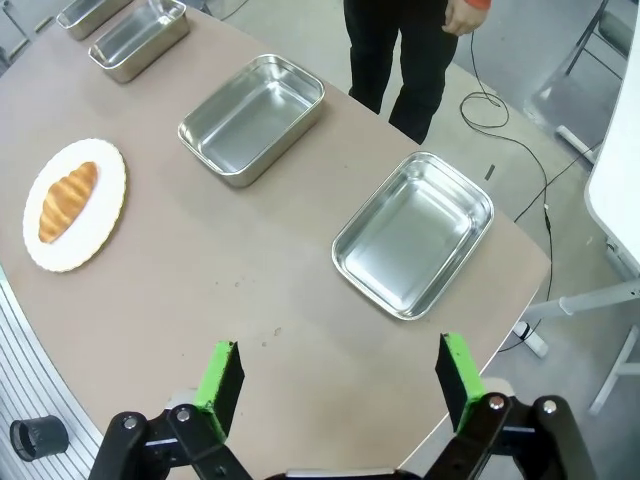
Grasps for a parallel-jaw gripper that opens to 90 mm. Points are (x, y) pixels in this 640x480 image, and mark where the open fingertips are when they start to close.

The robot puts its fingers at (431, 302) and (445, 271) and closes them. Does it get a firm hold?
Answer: No

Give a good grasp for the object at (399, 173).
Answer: [[451, 251], [467, 267]]

